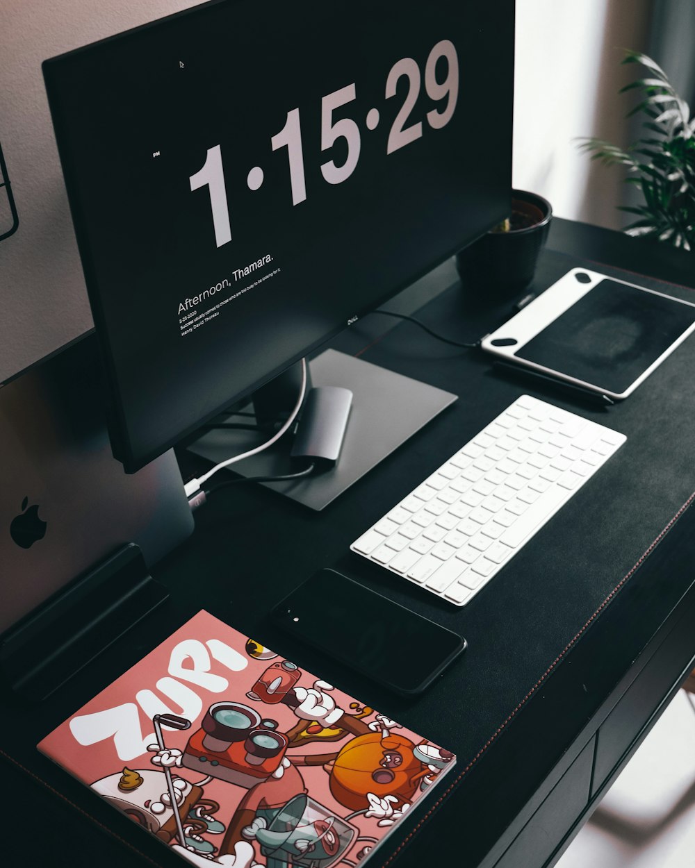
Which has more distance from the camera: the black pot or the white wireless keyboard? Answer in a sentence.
My answer is the black pot.
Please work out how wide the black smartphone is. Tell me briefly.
Best guess: 0.06 metres.
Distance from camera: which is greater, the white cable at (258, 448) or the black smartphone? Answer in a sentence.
It's the white cable.
